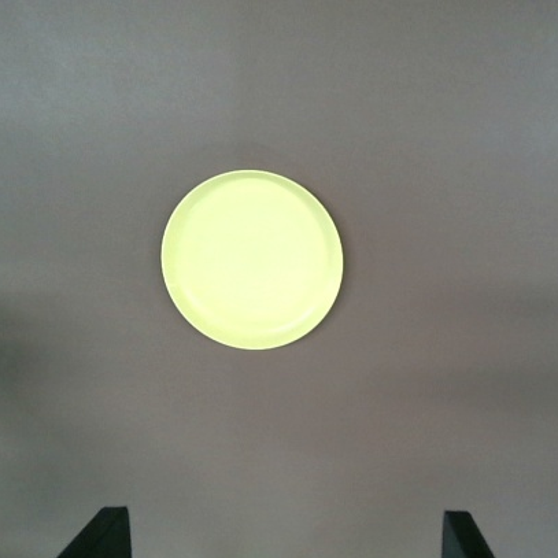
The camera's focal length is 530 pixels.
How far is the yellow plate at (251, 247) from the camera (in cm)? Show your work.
True span ≈ 18.4 cm
Edge pixels: (162, 259), (342, 259)
Span in pixels = 342 - 162 = 180 px
Distance = focal length × true span / span in pixels = 530 × 18.4 / 180 = 54.2 cm
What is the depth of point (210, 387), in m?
0.60
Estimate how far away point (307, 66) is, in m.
0.50
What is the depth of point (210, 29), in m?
0.49
